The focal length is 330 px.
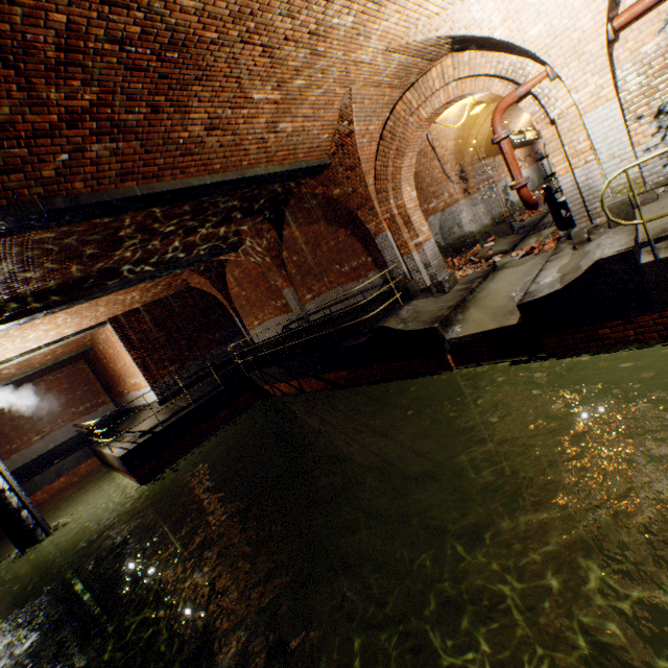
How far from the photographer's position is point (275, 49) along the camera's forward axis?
4359 mm

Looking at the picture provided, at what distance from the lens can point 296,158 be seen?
7312mm

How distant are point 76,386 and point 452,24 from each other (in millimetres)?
23926

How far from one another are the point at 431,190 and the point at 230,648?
15821mm

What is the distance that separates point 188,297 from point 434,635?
14.4m

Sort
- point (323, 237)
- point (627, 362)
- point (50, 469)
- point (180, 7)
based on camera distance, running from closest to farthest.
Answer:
point (180, 7), point (627, 362), point (323, 237), point (50, 469)

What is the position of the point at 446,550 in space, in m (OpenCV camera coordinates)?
(2.63, 5.07, 7.82)

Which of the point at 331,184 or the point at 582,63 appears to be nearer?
the point at 582,63

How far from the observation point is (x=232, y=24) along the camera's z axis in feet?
12.1

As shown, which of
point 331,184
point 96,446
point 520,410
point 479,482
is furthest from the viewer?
point 96,446

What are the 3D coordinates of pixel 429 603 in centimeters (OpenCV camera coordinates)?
(203, 573, 710)

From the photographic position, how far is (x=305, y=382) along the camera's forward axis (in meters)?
11.3

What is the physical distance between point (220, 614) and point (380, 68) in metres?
13.9

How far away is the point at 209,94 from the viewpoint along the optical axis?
4.49 m

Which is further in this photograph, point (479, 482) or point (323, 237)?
point (323, 237)

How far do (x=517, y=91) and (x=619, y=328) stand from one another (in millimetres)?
4698

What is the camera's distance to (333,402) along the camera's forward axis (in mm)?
10820

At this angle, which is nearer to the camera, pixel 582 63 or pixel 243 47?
pixel 243 47

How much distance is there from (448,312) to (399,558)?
6.20 m

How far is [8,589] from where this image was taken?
509 inches

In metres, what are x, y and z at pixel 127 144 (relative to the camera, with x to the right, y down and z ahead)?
(-2.72, -2.50, 4.41)

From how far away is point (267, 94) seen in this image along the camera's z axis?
5.14 metres

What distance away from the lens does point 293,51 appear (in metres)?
4.57
